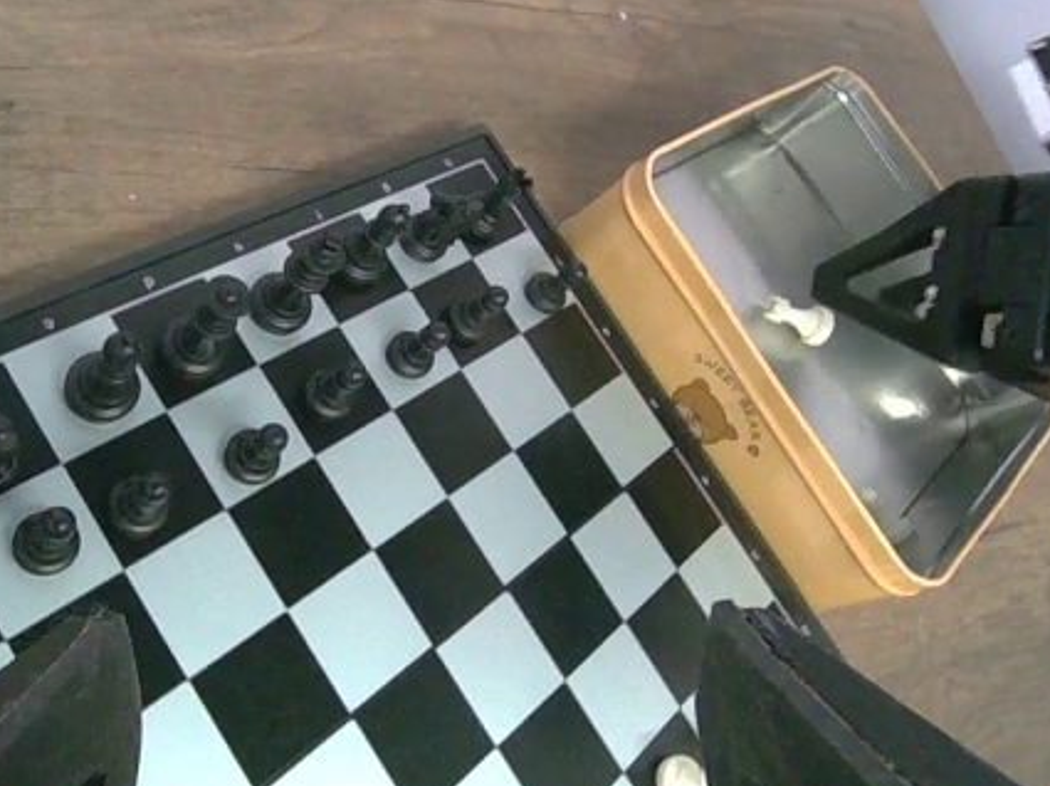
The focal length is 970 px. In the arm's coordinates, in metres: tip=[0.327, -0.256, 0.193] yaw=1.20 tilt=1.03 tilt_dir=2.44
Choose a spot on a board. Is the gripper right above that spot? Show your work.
Board: pixel (418, 648)
Spot straight below the gripper: (69, 780)
Error right in the picture ≈ 0.087 m
Error up in the picture ≈ 0.035 m
Picture right, in the arm's axes = (cos(yaw), sin(yaw)) = (cos(1.20), sin(1.20)) = (0.362, 0.932)
Picture up, in the arm's axes = (-sin(yaw), cos(yaw)) = (-0.932, 0.362)
Move = error right × picture right + error up × picture up = 0.087 × (0.362, 0.932) + 0.035 × (-0.932, 0.362) = (-0.001, 0.094) m
New position = tip + move = (0.327, -0.256) + (-0.001, 0.094) = (0.326, -0.162) m
Distance to move = √((-0.001)² + 0.094²) = 0.094 m
Lined up (within 0.02 m)? 0.094 ≥ 0.02, so no
